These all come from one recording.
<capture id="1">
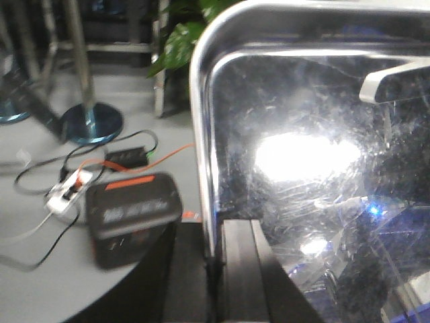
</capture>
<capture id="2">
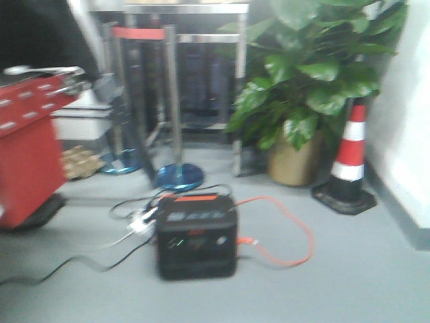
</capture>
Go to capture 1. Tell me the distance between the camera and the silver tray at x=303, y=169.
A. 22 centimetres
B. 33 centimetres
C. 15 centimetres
C
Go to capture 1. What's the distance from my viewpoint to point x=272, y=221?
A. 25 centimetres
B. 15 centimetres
B
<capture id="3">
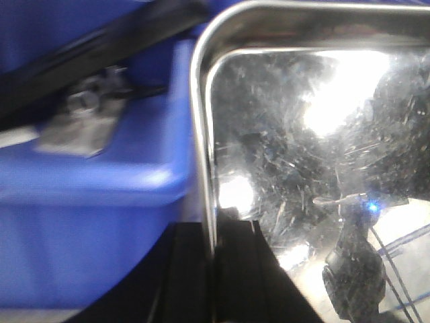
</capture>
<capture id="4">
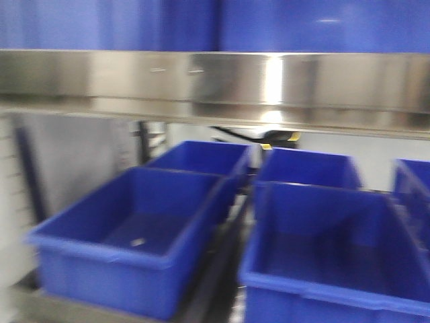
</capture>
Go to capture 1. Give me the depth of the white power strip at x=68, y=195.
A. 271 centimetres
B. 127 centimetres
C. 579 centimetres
B
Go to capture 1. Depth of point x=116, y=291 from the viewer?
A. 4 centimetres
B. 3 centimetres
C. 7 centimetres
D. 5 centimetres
C
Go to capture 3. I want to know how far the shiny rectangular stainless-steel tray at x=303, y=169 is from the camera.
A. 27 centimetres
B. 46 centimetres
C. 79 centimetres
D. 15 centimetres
D
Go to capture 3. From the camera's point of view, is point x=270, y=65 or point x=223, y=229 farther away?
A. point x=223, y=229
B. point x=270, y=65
B
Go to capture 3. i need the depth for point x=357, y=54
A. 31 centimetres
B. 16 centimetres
B
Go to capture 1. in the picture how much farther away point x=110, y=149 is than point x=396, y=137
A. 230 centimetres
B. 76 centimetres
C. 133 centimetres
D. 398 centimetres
C
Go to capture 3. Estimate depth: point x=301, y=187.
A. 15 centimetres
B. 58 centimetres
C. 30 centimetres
A
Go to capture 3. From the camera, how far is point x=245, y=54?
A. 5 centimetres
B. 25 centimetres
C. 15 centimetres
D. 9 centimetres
C
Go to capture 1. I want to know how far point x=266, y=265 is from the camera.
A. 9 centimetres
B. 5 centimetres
A
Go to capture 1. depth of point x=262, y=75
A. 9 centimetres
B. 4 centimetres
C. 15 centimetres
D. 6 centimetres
C
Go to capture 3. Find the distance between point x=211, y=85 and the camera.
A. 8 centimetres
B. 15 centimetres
B
